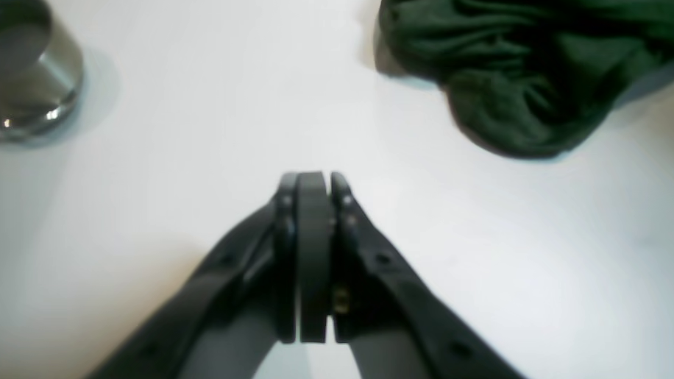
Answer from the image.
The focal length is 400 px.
Who's farther from the camera here, the spot at column 153, row 43 or the spot at column 459, row 330?
The spot at column 153, row 43.
Can you tell how far the spot at column 202, row 329 is from the camera, in mm? Roughly is fine.
About 63 mm.
So is the spot at column 316, row 65 further from the camera than 400 mm, would you say? Return a boolean.
False
Estimate the camera's range to the spot at column 354, row 85. [mm] Roughly is fine.
About 210 mm.
The spot at column 257, row 257 or the spot at column 464, row 94: which one is nearer the camera?
The spot at column 257, row 257.
